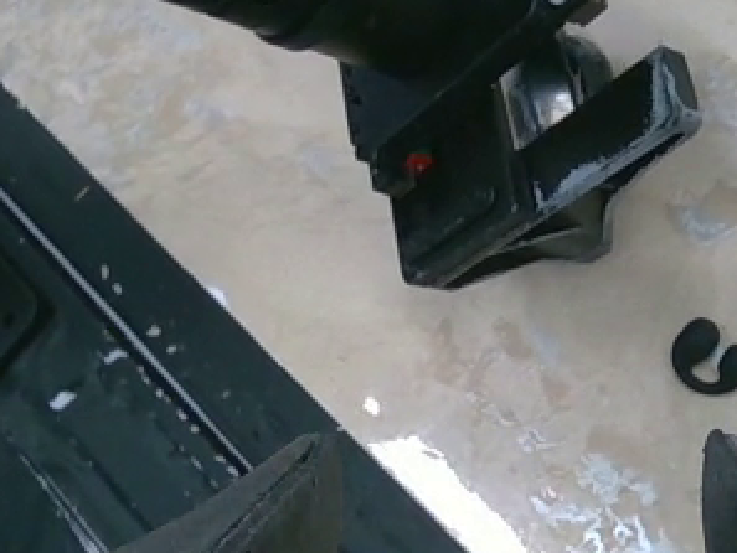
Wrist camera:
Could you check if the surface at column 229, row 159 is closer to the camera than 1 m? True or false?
True.

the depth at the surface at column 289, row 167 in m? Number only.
0.417

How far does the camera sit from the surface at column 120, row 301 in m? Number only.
0.435

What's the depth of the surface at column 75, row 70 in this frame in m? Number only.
0.487

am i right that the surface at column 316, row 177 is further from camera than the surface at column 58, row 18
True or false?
False.

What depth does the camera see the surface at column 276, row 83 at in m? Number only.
0.432

